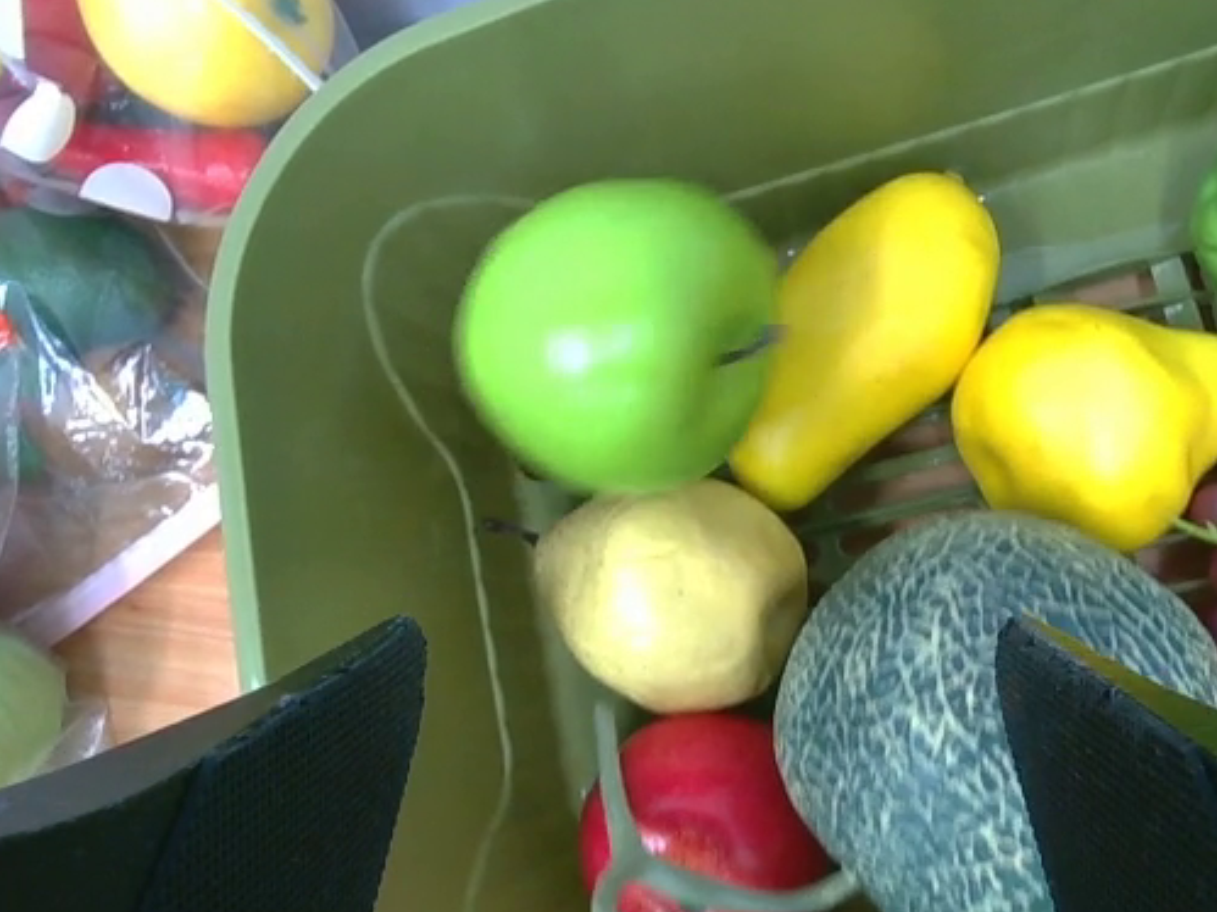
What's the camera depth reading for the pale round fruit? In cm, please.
27.7
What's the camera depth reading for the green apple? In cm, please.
20.7
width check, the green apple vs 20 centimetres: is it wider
nope
